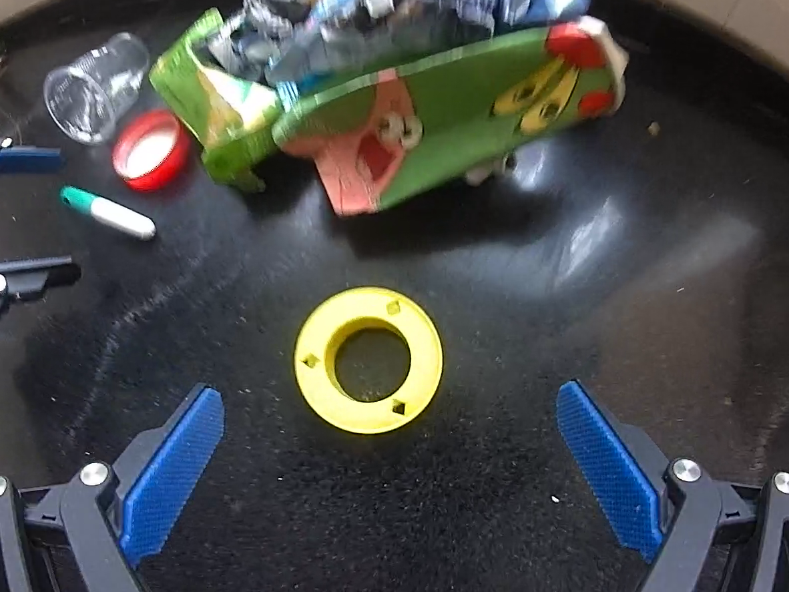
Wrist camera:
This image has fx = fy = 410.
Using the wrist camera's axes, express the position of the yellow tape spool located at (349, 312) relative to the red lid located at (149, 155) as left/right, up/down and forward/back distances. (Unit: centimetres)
13.3 cm right / 8.7 cm down / 5.7 cm back
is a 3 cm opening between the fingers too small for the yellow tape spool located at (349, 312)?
Yes
